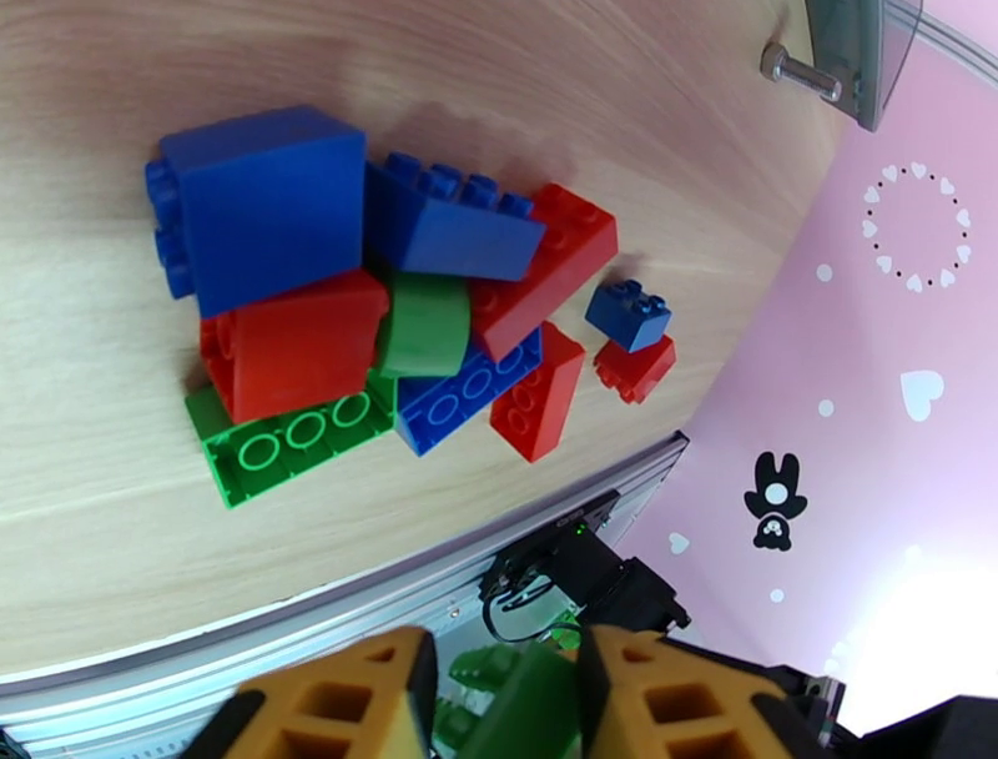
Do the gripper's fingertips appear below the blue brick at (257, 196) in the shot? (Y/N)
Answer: Y
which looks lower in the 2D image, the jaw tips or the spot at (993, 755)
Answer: The spot at (993, 755)
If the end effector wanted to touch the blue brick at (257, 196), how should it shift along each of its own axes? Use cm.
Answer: Left 4.7 cm, then up 7.8 cm, then forward 3.2 cm
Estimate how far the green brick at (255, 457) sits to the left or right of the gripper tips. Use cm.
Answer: Left 7.3 cm
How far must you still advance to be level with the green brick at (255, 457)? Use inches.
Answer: 2.2 in
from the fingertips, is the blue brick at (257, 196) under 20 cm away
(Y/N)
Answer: Y
